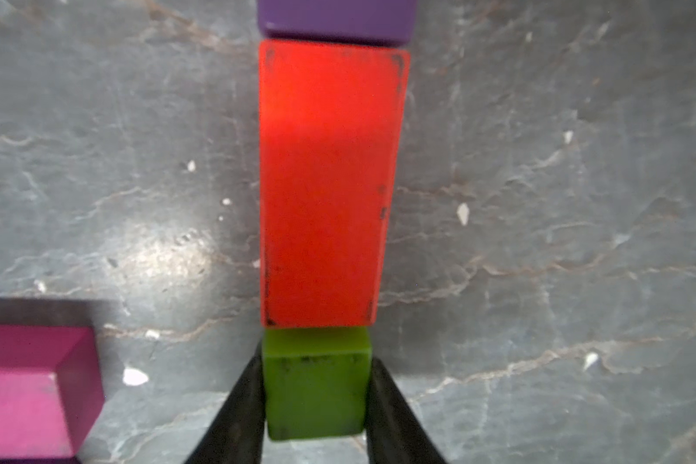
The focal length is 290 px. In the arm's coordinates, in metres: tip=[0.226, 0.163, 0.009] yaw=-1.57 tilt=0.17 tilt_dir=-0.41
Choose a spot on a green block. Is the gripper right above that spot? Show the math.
Green block: pixel (315, 361)
Going straight down, the gripper lands at: (321, 370)
Error right in the image ≈ -0.002 m
Error up in the image ≈ 0.016 m
Image right, in the arm's axes = (cos(yaw), sin(yaw)) = (cos(-1.57), sin(-1.57)) = (0.001, -1.000)
Image up, in the arm's axes = (-sin(yaw), cos(yaw)) = (1.000, 0.001)
Move = error right × image right + error up × image up = -0.002 × (0.001, -1.000) + 0.016 × (1.000, 0.001) = (0.016, 0.002) m
Target = tip + move = (0.226, 0.163) + (0.016, 0.002) = (0.242, 0.165) m
Distance to move = √(0.016² + 0.002²) = 0.016 m
Lined up (within 0.02 m)? 0.016 < 0.02, so yes
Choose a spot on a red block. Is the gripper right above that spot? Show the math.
Red block: pixel (330, 88)
Going straight down, the gripper lands at: (321, 370)
Error right in the image ≈ 0.000 m
Error up in the image ≈ 0.079 m
Image right, in the arm's axes = (cos(yaw), sin(yaw)) = (cos(-1.57), sin(-1.57)) = (0.001, -1.000)
Image up, in the arm's axes = (-sin(yaw), cos(yaw)) = (1.000, 0.001)
Move = error right × image right + error up × image up = 0.000 × (0.001, -1.000) + 0.079 × (1.000, 0.001) = (0.079, 0.000) m
Target = tip + move = (0.226, 0.163) + (0.079, 0.000) = (0.305, 0.163) m
Distance to move = √(0.079² + 0.000²) = 0.079 m
Lined up (within 0.02 m)? 0.079 ≥ 0.02, so no
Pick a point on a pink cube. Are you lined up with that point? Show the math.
Pink cube: pixel (12, 383)
Going straight down, the gripper lands at: (321, 370)
Error right in the image ≈ -0.078 m
Error up in the image ≈ 0.014 m, ignoring height (the point only appears below the landing spot because of the viewpoint)
Image right, in the arm's axes = (cos(yaw), sin(yaw)) = (cos(-1.57), sin(-1.57)) = (0.001, -1.000)
Image up, in the arm's axes = (-sin(yaw), cos(yaw)) = (1.000, 0.001)
Move = error right × image right + error up × image up = -0.078 × (0.001, -1.000) + 0.014 × (1.000, 0.001) = (0.014, 0.078) m
Target = tip + move = (0.226, 0.163) + (0.014, 0.078) = (0.240, 0.241) m
Distance to move = √(0.014² + 0.078²) = 0.079 m
Lined up (within 0.02 m)? 0.079 ≥ 0.02, so no
